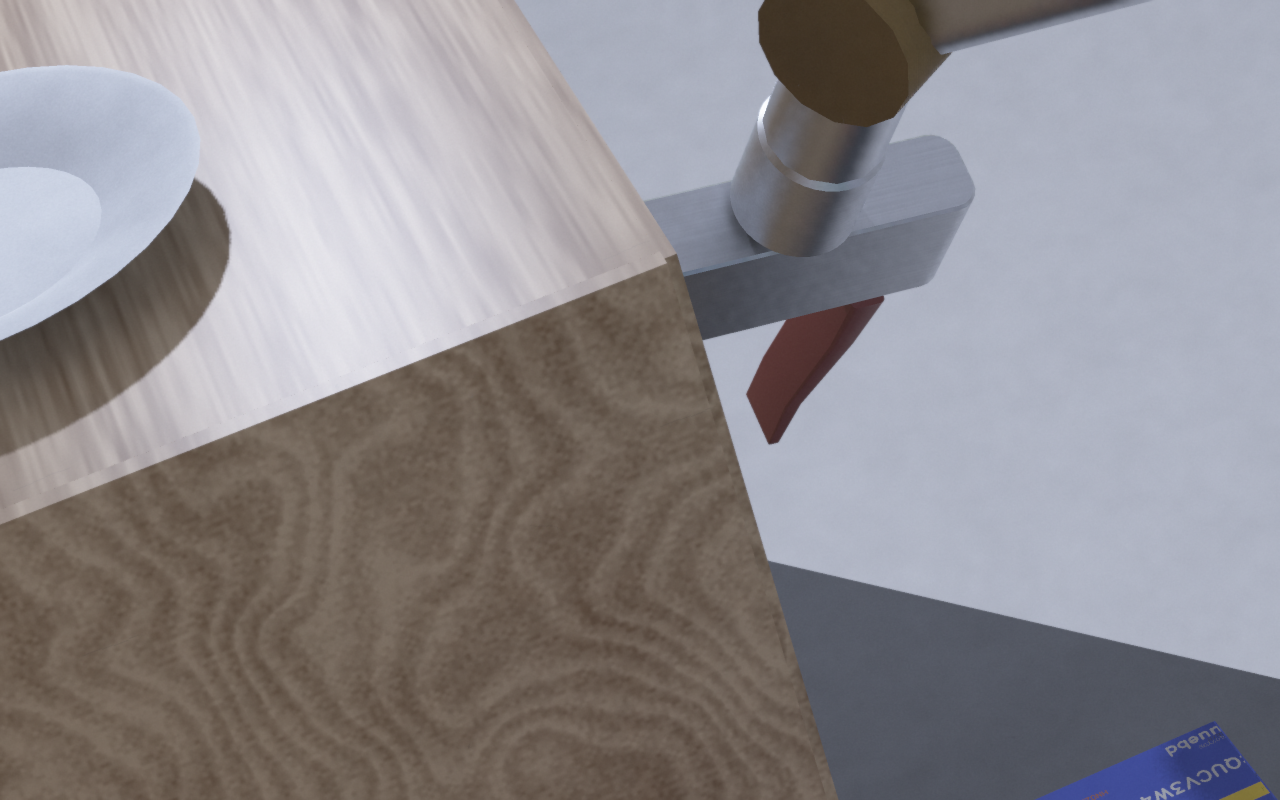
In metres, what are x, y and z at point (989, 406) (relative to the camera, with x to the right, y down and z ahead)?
(0.256, 0.005, 2.848)

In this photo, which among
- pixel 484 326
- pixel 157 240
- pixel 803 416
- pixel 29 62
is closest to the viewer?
pixel 484 326

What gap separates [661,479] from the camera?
98.7cm

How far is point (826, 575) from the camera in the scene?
1.538 metres

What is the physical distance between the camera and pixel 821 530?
9.122 feet

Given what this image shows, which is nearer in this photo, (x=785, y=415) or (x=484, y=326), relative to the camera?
(x=484, y=326)

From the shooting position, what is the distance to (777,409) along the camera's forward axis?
4.543 ft

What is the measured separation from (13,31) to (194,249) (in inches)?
6.16

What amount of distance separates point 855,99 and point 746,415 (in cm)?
176.1

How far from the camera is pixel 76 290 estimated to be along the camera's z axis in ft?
3.228

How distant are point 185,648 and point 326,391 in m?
0.078

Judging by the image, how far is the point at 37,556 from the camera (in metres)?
0.943

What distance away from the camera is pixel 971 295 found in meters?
2.966

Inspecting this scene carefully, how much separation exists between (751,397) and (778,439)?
1.9cm

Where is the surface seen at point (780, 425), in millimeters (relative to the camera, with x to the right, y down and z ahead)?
(50, 9, 1388)

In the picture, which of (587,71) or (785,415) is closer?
(785,415)

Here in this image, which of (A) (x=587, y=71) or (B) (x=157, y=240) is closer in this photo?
(B) (x=157, y=240)

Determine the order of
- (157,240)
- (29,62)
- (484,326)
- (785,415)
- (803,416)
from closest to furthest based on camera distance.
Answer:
(484,326), (157,240), (29,62), (785,415), (803,416)

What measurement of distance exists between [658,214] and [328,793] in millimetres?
307

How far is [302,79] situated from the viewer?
107.3cm

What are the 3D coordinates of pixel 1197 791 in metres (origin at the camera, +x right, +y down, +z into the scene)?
(0.159, 0.112, 1.106)

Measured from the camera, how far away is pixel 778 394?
1.380 metres

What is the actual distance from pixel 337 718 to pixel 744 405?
1.938 m
